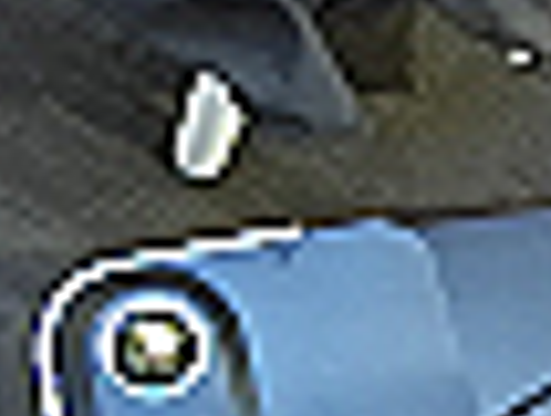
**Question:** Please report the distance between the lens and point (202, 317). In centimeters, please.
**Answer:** 52.3 cm

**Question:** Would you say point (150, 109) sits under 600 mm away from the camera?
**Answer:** no

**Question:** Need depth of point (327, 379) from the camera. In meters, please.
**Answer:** 0.524 m

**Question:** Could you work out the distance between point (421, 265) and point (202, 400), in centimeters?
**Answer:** 15.7 cm

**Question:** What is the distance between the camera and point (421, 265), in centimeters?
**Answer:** 56.7 cm

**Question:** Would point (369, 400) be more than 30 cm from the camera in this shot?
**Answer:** yes

